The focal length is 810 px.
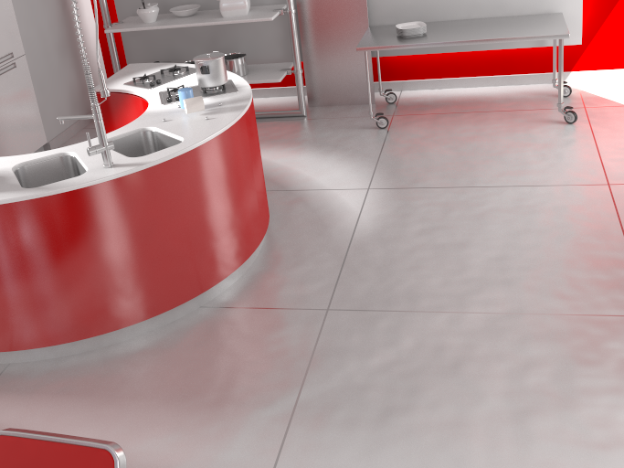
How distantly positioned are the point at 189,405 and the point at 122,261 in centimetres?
78

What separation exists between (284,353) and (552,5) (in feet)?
13.5

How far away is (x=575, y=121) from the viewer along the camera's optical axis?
6.06m

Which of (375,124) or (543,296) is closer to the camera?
(543,296)

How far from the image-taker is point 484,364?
11.8 ft

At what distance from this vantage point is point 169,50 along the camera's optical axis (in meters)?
7.29

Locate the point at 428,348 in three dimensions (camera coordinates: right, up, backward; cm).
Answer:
(53, -52, -374)

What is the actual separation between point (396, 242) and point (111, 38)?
366 centimetres

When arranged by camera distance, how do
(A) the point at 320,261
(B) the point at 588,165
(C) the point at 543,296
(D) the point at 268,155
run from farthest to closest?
(D) the point at 268,155
(B) the point at 588,165
(A) the point at 320,261
(C) the point at 543,296

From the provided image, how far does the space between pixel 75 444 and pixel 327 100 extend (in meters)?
5.40

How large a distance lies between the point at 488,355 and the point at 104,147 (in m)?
1.98

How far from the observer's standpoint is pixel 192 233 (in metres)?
4.07

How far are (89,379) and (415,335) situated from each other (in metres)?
1.54

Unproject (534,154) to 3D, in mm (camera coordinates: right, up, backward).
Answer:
(1534, 549, -5645)

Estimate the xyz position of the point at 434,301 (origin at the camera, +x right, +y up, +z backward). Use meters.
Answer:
(0.61, -0.33, -4.09)

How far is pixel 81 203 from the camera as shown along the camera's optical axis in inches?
144

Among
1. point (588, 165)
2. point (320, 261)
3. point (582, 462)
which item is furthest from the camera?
point (588, 165)

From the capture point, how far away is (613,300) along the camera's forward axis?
3.93m

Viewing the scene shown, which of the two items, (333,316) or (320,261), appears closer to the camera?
(333,316)

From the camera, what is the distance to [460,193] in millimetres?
5210

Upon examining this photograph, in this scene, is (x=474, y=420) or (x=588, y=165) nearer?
(x=474, y=420)

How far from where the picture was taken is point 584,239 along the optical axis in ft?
14.7

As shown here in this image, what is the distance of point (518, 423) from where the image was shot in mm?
3235
